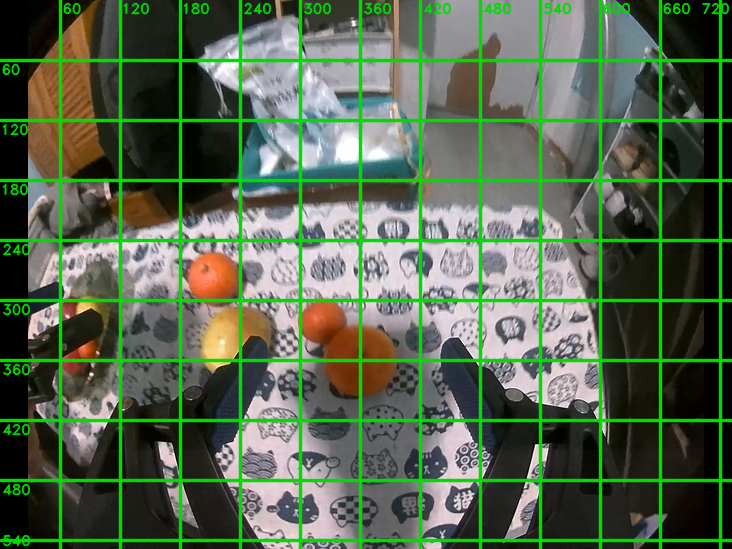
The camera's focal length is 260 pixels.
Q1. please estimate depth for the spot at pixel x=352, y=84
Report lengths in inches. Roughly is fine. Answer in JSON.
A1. {"result_in": 21}

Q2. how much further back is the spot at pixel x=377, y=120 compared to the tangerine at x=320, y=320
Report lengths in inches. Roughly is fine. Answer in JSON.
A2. {"result_in": 7}

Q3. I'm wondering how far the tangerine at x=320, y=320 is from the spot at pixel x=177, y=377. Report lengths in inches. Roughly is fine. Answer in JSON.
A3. {"result_in": 7}

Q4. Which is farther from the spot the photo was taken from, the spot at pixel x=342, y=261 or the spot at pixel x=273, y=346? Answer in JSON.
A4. {"result": "spot at pixel x=342, y=261"}

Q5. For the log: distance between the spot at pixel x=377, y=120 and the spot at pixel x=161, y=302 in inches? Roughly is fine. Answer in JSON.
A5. {"result_in": 18}

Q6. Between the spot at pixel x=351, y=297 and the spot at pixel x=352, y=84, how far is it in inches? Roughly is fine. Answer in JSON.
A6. {"result_in": 22}

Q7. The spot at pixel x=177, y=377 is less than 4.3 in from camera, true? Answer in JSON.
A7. {"result": false}

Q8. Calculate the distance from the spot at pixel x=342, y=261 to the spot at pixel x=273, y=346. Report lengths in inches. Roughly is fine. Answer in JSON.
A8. {"result_in": 5}

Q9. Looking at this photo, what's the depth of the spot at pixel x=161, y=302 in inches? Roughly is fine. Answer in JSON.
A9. {"result_in": 10}

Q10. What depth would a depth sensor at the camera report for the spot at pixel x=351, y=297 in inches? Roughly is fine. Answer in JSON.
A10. {"result_in": 11}

